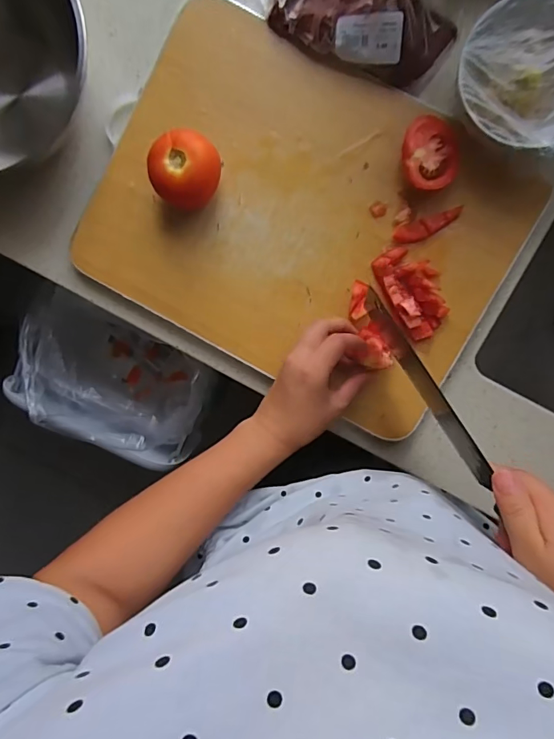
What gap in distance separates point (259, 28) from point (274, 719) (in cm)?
52.7

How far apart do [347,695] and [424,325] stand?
339 millimetres

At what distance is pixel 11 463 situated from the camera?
1471 mm

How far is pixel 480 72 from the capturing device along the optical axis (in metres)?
0.380

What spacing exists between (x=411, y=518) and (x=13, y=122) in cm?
53.1

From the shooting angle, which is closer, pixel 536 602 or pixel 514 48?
pixel 536 602

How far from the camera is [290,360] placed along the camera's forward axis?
389 mm

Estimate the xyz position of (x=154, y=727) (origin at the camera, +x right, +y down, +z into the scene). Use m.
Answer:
(-0.039, 0.114, 0.144)

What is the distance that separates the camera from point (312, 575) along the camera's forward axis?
7.24 inches

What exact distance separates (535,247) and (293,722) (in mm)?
446

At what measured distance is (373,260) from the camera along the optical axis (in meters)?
0.441

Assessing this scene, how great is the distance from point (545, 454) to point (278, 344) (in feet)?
0.945

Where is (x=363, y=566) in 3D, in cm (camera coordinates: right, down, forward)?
(3.6, 8.2, 18.8)

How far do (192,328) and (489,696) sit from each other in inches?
14.82

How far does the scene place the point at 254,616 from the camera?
171 mm

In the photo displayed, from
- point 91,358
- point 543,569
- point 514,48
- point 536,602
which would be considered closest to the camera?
point 536,602

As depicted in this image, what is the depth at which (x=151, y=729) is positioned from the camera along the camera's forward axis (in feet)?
0.472

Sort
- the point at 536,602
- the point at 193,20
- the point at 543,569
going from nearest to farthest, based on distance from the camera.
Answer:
the point at 536,602, the point at 543,569, the point at 193,20

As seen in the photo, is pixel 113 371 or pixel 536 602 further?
pixel 113 371

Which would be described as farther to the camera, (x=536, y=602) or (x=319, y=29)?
(x=319, y=29)

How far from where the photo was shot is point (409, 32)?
40.0cm

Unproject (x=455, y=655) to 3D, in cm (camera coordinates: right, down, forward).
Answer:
(6.6, 10.6, 16.7)

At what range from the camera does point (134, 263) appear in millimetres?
463
